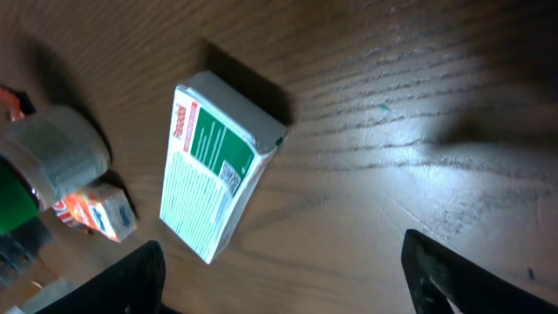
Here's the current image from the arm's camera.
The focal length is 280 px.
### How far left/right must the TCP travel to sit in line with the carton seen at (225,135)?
2.2 centimeters to the left

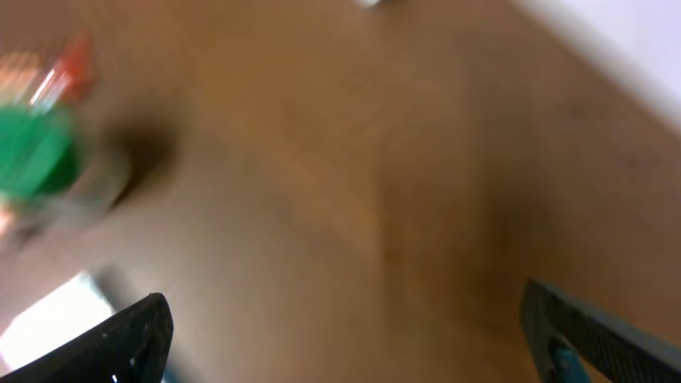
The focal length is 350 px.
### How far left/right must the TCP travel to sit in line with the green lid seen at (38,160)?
17.4 centimeters to the left

